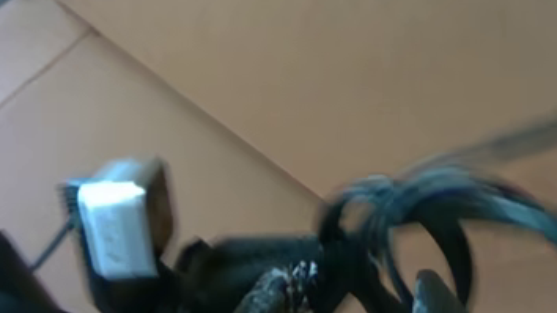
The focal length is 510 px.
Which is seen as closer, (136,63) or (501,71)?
(501,71)

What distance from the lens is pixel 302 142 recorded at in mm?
950

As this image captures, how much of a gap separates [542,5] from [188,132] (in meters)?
0.785

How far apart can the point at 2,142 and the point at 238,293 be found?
2.913ft

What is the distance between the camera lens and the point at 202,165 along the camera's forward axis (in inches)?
43.36

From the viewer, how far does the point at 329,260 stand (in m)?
0.249

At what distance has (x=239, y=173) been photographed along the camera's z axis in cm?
112.3

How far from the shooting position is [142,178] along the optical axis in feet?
0.768

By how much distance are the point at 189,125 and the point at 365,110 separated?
0.467m

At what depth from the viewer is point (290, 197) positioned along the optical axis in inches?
45.13

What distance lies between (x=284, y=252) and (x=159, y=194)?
6.5 cm

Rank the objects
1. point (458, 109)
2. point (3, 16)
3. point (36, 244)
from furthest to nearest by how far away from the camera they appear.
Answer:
point (3, 16) > point (36, 244) > point (458, 109)

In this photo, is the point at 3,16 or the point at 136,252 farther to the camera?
the point at 3,16

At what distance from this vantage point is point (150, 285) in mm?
235

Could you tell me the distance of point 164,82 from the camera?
3.682ft

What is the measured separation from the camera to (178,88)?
40.52 inches

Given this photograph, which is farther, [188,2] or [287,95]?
[287,95]

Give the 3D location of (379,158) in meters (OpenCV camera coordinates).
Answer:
(0.174, 0.003, 0.863)

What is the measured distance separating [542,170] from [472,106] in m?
0.120

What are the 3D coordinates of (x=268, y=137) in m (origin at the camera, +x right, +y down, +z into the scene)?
(-0.017, -0.038, 1.007)

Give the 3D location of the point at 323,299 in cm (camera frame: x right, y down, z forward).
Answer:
(2.3, 6.9, 25.6)

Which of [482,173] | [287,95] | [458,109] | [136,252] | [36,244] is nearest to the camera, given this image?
[136,252]

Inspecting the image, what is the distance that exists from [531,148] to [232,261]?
1.759 feet
